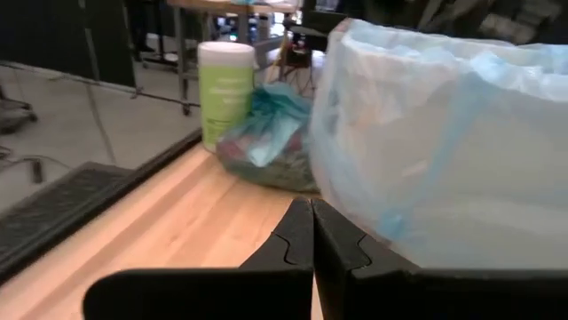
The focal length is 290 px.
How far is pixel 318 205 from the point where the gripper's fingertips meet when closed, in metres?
0.014

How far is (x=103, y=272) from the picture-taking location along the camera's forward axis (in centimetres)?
34.2

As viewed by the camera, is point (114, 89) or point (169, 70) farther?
point (169, 70)

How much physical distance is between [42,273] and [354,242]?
1.365 ft

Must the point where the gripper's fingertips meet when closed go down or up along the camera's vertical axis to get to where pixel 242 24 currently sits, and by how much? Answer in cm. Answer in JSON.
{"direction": "up", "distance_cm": 108.9}

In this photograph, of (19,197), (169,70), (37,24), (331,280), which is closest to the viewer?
(331,280)

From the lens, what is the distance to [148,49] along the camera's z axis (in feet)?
13.287

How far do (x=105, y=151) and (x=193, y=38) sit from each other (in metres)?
1.757

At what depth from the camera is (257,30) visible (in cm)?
267.7

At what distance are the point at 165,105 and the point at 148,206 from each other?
294.4 centimetres

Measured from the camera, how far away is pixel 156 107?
118.58 inches

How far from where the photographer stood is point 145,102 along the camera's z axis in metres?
3.086

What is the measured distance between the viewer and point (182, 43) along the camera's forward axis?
8.237ft

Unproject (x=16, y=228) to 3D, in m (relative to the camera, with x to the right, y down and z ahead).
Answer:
(-0.603, 0.146, 0.635)

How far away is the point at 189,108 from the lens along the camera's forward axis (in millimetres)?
3003

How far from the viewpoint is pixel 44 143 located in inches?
83.41

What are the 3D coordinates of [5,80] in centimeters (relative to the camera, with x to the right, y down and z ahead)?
(-307.9, -90.6, 312.4)

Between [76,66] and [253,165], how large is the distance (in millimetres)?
3661

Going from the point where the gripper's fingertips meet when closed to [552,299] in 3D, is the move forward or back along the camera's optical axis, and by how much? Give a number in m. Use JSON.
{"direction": "back", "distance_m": 0.073}

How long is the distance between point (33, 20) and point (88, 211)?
3824mm

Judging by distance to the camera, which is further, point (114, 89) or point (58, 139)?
point (114, 89)

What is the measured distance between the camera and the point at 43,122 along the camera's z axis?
7.963 feet

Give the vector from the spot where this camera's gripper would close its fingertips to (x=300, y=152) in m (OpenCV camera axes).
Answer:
(0.014, -0.037, 0.377)

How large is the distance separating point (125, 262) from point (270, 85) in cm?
38.0

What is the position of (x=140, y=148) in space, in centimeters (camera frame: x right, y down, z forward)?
(-112.4, -11.7, 220.5)

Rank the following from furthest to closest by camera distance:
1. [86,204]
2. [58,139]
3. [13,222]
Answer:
[58,139] → [13,222] → [86,204]

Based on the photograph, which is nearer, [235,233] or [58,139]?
[235,233]
